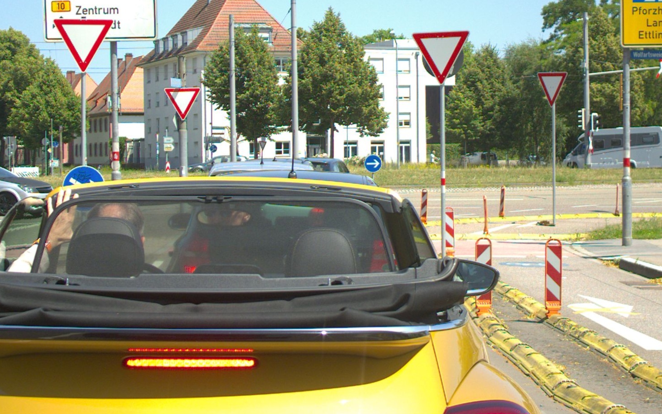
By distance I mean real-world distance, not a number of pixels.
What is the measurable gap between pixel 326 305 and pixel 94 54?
17851mm

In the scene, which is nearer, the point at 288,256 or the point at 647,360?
the point at 288,256

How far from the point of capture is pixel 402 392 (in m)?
3.55

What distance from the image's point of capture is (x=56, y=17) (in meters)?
24.8

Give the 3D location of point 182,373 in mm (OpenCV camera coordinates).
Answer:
(-323, 361, 3390)

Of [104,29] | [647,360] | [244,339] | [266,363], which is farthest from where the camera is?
[104,29]

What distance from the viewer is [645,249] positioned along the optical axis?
25.1 m

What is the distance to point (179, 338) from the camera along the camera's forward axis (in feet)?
11.8

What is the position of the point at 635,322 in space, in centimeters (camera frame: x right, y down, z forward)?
(287, 108, 1471)

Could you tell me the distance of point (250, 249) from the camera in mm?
4604

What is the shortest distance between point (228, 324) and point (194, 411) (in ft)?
0.97

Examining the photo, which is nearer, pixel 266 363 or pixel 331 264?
pixel 266 363

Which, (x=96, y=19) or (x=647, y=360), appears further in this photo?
(x=96, y=19)

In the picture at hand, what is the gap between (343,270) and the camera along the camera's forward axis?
4.64 metres

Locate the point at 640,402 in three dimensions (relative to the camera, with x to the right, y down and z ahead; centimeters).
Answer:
(196, 123, 989)

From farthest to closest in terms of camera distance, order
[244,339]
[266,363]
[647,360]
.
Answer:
[647,360]
[244,339]
[266,363]

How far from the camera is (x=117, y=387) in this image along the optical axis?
3476 millimetres

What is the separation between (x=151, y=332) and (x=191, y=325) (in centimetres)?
11

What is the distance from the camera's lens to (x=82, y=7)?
994 inches

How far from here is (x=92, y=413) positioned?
11.2 ft

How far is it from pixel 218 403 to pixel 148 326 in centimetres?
33

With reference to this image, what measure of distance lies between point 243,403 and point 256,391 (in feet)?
0.22

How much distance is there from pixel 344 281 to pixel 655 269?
16434 mm
